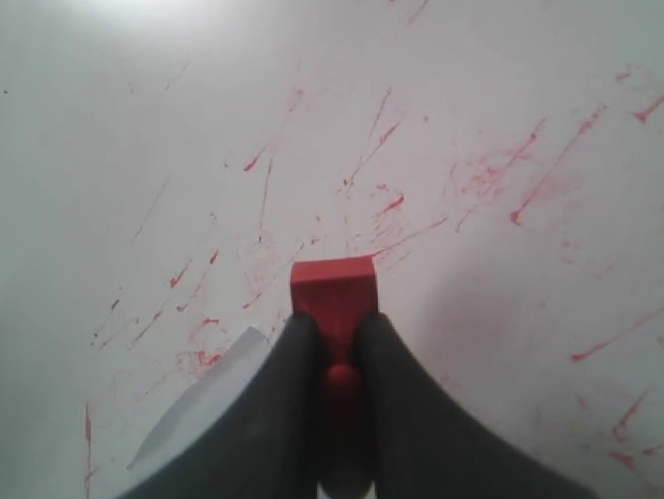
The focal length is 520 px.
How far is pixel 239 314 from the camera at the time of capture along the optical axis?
198mm

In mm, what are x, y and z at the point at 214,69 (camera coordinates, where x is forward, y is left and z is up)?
(211, 48, 73)

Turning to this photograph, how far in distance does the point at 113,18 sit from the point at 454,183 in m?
0.20

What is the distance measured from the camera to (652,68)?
0.408 ft

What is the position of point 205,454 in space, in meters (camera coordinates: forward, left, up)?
(0.070, 0.016, -0.027)

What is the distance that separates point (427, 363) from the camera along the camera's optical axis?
0.15m

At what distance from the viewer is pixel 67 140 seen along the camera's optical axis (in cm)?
27.5

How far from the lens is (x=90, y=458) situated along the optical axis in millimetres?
249

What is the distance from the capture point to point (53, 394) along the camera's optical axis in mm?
272

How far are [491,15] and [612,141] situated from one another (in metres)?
0.05

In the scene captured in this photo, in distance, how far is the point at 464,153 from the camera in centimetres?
14.9

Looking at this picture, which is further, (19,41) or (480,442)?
(19,41)

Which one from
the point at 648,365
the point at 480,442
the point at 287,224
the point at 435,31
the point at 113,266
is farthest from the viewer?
the point at 113,266

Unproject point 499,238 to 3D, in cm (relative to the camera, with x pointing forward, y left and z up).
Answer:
(14.3, -4.5, 0.3)

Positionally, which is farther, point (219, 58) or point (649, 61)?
point (219, 58)

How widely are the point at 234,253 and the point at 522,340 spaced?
10.9 centimetres

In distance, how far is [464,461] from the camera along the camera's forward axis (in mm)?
67

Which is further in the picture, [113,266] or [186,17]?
[113,266]

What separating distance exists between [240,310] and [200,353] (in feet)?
0.09

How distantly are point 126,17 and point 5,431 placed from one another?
0.24 m

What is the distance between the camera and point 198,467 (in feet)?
0.22

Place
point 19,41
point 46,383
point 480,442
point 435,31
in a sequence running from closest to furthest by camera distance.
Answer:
point 480,442 < point 435,31 < point 46,383 < point 19,41

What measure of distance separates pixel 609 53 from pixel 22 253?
0.30 m
